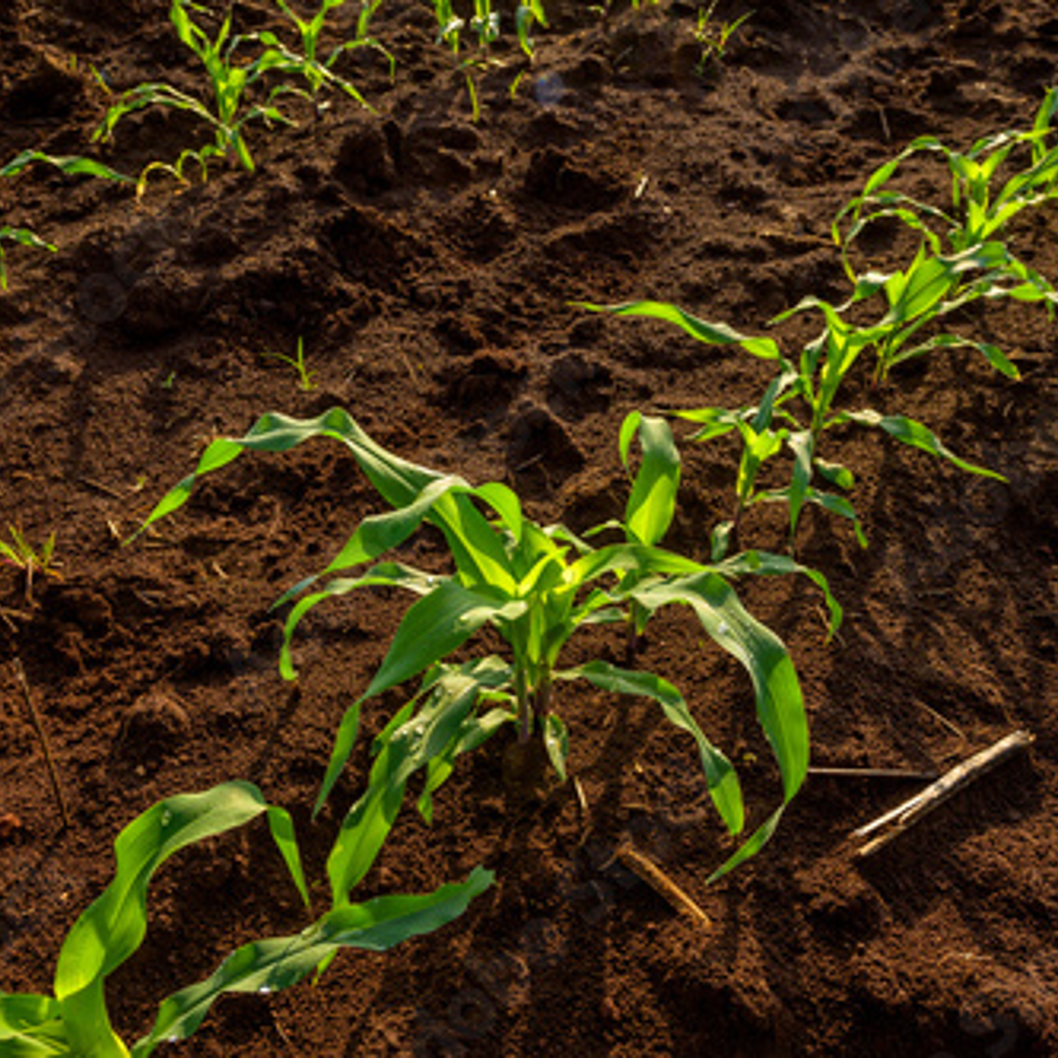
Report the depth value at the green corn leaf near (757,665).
about 55.2cm
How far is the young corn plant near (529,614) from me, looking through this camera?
about 64.9cm
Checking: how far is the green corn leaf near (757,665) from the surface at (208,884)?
about 36.1cm
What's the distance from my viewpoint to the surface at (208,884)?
about 67.0cm
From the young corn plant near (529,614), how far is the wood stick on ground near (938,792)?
about 29.3cm
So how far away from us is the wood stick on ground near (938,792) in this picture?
about 69.4cm
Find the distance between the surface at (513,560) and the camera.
about 65.3cm
